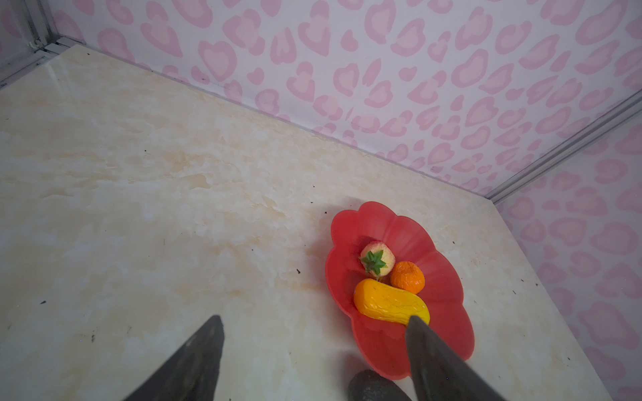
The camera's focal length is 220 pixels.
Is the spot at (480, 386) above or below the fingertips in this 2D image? below
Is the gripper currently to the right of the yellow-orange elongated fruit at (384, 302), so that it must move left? no
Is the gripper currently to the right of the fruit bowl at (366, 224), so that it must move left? no
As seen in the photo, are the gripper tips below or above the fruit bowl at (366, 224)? below
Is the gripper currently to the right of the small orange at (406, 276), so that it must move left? no
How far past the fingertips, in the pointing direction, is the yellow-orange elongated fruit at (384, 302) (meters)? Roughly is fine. 0.15 m
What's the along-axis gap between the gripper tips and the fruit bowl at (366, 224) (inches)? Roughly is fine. 11 in
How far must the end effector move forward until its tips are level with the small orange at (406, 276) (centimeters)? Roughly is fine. 20 cm
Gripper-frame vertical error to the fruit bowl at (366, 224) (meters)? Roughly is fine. down 0.12 m
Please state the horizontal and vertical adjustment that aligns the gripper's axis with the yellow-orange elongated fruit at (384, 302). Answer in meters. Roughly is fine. right 0.10 m; down 0.17 m
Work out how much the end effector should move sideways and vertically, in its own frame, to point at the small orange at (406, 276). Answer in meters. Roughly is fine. right 0.15 m; down 0.17 m
